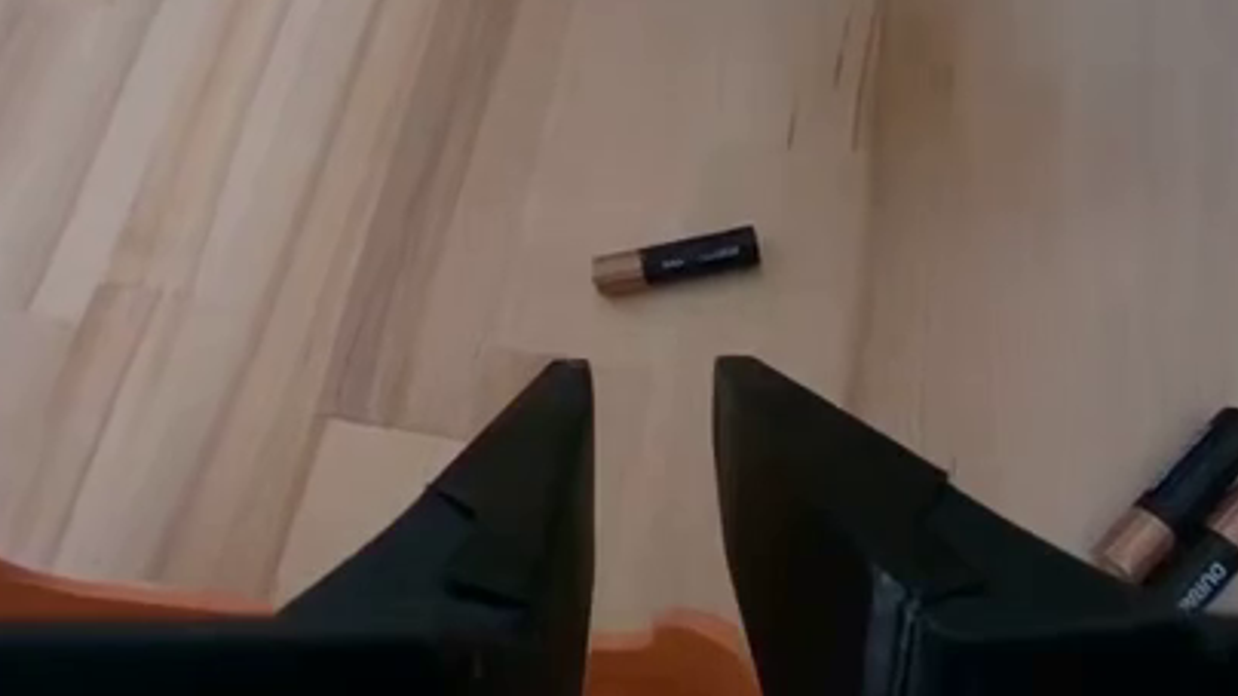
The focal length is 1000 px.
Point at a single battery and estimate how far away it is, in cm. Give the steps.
Position in the image: (672, 256)
Edges: (592, 280), (757, 246)
Apparent size = √((757 - 592)² + (280 - 246)²) = 168 px
Physical size ≈ 4.3 cm
Depth = focal length · physical size / apparent size = 1000 · 4.3 / 168 = 25.6 cm
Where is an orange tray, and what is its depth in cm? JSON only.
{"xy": [26, 596], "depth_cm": 20.8}
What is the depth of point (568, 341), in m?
0.261
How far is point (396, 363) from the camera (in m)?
0.273
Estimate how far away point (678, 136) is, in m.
0.279
